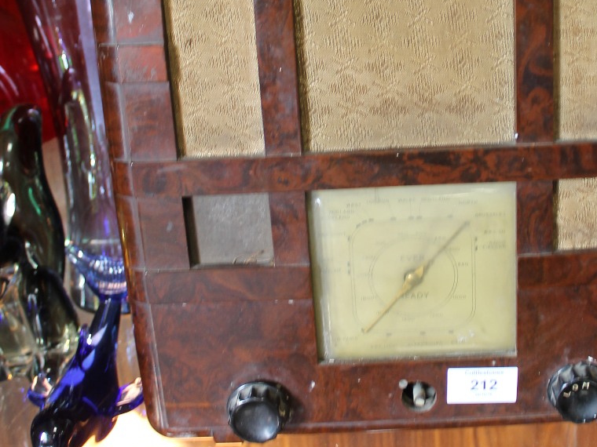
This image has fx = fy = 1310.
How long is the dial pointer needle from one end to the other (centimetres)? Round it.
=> 9 centimeters
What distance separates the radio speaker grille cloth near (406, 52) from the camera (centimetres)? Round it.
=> 72 centimeters
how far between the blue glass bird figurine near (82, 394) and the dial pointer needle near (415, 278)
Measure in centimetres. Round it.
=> 24 centimeters
